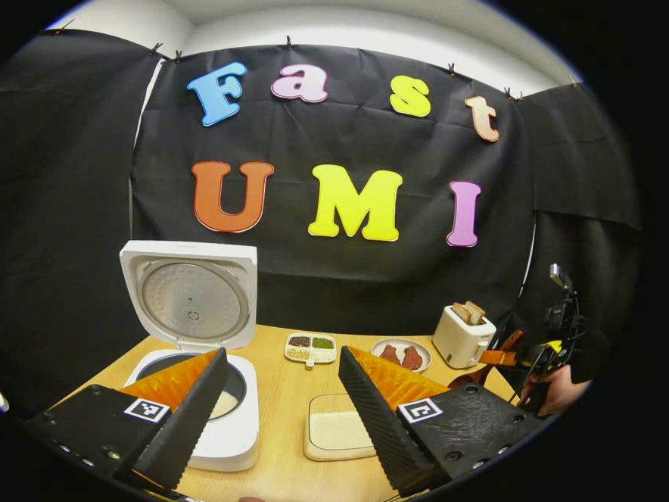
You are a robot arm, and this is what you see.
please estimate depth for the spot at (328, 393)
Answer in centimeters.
47.4
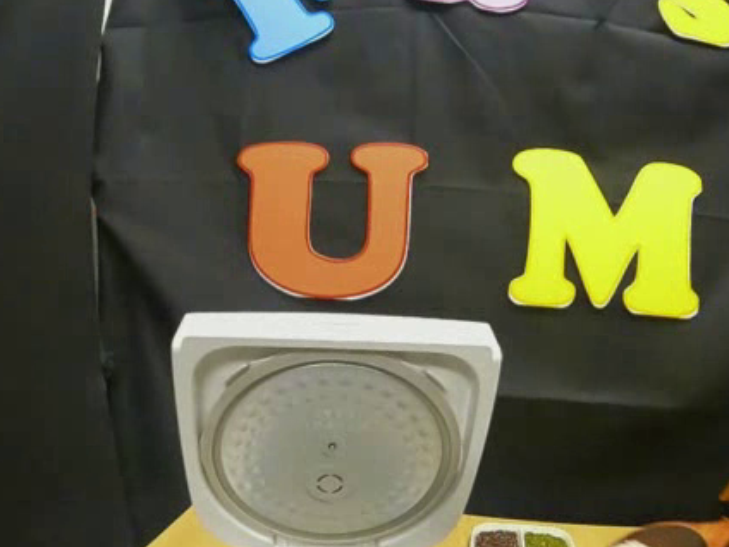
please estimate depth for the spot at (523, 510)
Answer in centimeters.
85.5
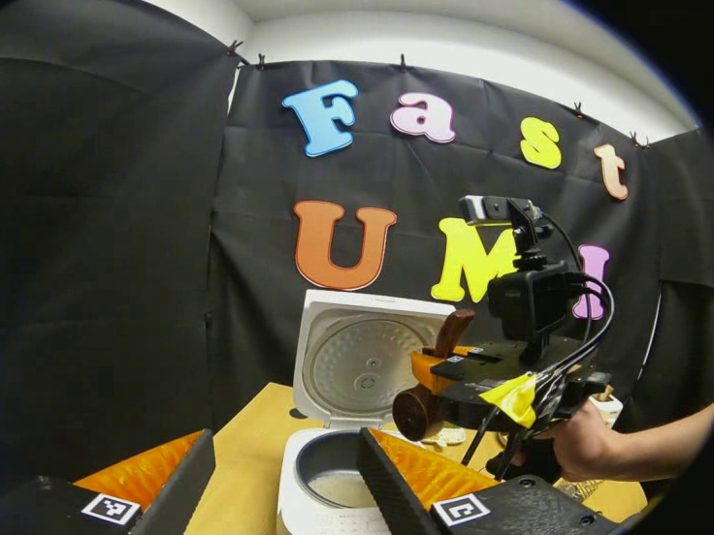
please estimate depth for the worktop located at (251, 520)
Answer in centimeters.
27.9
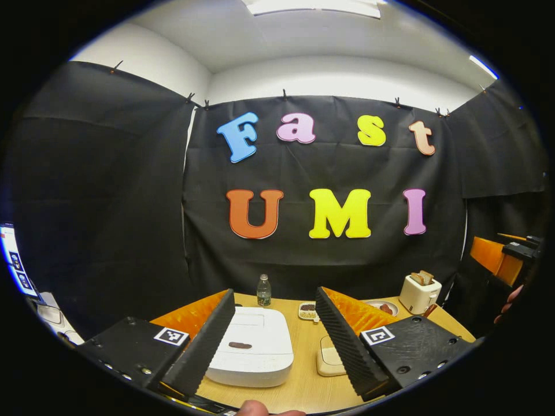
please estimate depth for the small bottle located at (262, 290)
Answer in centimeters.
66.1
